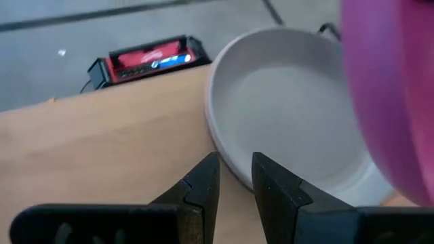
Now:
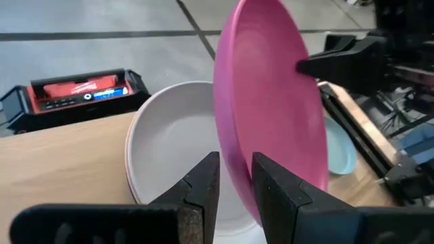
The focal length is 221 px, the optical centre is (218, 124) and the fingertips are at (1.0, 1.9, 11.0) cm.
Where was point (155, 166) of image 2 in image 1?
[233, 118]
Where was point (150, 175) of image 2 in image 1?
[230, 127]
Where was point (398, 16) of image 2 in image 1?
out of view
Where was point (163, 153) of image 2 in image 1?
[240, 106]
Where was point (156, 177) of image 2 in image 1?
[236, 130]
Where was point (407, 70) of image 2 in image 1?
out of view
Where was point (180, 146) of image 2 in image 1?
[256, 99]
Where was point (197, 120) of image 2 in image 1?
[271, 72]
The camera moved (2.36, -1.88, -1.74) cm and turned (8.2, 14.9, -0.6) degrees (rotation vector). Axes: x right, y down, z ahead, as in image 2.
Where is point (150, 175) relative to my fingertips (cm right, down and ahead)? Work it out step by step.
Match in image 1: (230, 127)
Lens distortion: small, but there's too little parallax to triangulate reliably
Depth by eye ≈ 22.3 cm
Right of the camera = (x - centre x) * depth / focal length = (150 - 218) * 22.3 / 221 = -6.9 cm
Down from the camera = (y - centre y) * depth / focal length = (175 - 124) * 22.3 / 221 = 5.1 cm
From the fingertips = (right, down, depth) - fingertips = (-6.9, 5.1, 22.3) - (1.0, 1.9, 11.0) = (-7.9, 3.2, 11.3) cm
Would closing now pinch that exact spot? no
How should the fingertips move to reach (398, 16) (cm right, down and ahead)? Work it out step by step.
Match in image 1: out of view, so can't triangulate
Depth by eye ≈ 22.7 cm
Right of the camera ≈ 18.8 cm
Down from the camera ≈ -11.2 cm
From the fingertips = (right, down, depth) - fingertips = (18.8, -11.2, 22.7) - (1.0, 1.9, 11.0) = (17.8, -13.1, 11.7) cm
Would closing now pinch that exact spot? no
